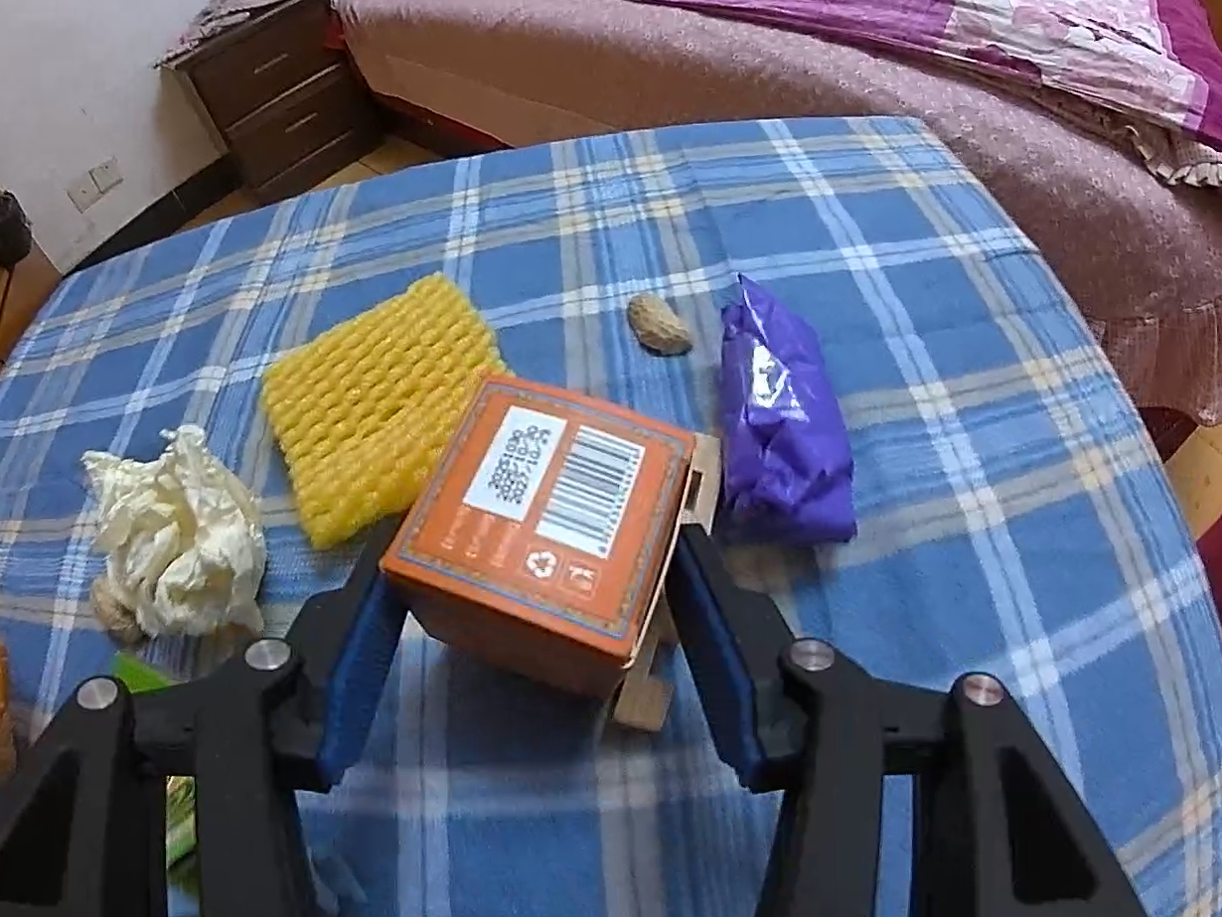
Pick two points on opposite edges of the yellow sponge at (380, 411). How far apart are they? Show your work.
True size ≈ 7.3 cm
Edges: (287, 462), (495, 349)
Apparent size = √((495 − 287)² + (462 − 349)²) = 237 px
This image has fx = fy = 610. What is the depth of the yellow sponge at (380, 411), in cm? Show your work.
Depth = focal length × true size ÷ apparent size = 610 × 7.3 ÷ 237 = 18.8 cm
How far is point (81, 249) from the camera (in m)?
1.464
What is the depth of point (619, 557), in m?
0.094
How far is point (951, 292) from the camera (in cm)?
17.9
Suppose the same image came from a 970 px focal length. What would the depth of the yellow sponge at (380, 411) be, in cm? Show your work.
Depth = focal length × true size ÷ apparent size = 970 × 7.3 ÷ 237 = 29.9 cm
